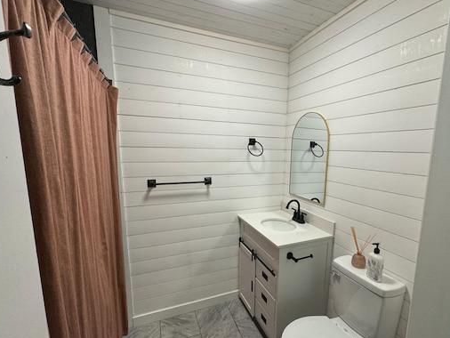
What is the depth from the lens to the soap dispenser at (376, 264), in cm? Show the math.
Opposite edges: (376, 242), (373, 281)
Real size across the line of sight: about 22.3 cm
Size in the image = sqrt((376 - 373)^2 + (281 - 242)^2) = 39 px
Focal length: about 230 px
Distance = focal length * real size / size in the image = 230 * 22.3 / 39 = 131.5 cm
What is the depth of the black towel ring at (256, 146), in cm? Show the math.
Opposite edges: (254, 137), (254, 156)
Real size across the line of sight: about 18.3 cm
Size in the image = 156 - 137 = 19 px
Distance = focal length * real size / size in the image = 230 * 18.3 / 19 = 221.5 cm
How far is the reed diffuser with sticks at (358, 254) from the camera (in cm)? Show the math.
Opposite edges: (374, 233), (363, 269)
Real size across the line of sight: about 23.5 cm
Size in the image = sqrt((374 - 363)^2 + (269 - 233)^2) = 38 px
Distance = focal length * real size / size in the image = 230 * 23.5 / 38 = 142.2 cm
